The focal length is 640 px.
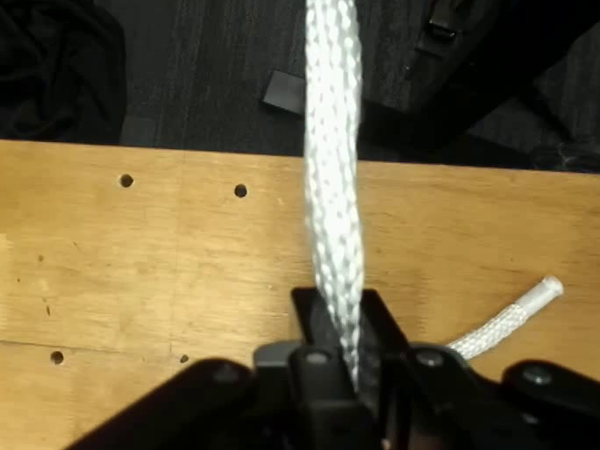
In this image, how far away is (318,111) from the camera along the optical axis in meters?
0.159

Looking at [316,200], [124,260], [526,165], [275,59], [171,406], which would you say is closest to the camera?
[171,406]

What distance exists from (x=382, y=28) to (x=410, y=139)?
0.781ft

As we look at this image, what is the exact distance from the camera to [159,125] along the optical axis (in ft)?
4.624

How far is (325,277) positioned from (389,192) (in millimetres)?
294

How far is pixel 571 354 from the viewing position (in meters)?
0.439

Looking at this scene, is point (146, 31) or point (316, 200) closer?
point (316, 200)

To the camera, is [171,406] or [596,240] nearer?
[171,406]

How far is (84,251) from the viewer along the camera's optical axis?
0.443m

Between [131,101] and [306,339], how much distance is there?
1362 mm

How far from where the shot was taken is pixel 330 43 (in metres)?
0.160

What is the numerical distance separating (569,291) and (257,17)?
1115 mm

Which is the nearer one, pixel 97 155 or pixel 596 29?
pixel 97 155

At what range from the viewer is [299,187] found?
1.468 ft

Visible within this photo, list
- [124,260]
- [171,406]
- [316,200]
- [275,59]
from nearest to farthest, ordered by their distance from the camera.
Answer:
[171,406] < [316,200] < [124,260] < [275,59]

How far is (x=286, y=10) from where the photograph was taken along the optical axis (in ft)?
4.603

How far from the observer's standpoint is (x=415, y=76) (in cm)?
133.5

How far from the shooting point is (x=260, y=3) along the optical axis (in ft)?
4.614

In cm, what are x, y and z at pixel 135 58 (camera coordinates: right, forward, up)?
(-36.8, 141.5, 37.3)

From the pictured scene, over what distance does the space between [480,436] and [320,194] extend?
7.4cm

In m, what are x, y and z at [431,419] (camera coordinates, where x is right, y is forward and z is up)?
(0.022, 0.112, -0.033)

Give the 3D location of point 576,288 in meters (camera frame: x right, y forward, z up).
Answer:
(0.177, 0.441, -0.041)

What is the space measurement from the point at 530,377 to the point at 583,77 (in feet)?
4.464
